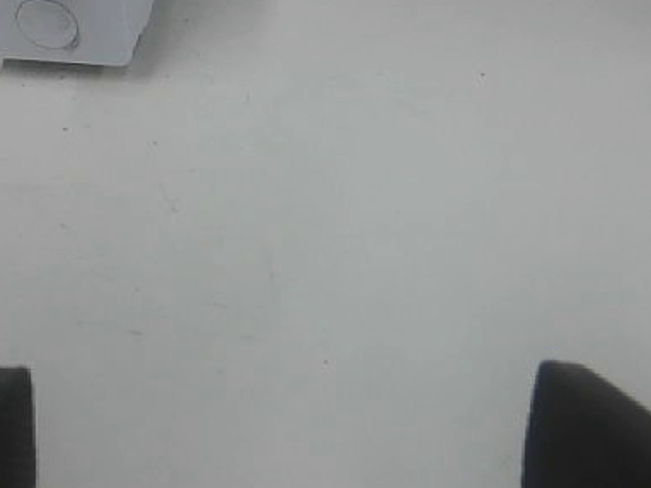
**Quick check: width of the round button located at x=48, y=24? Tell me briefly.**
Something like 1.4 inches.

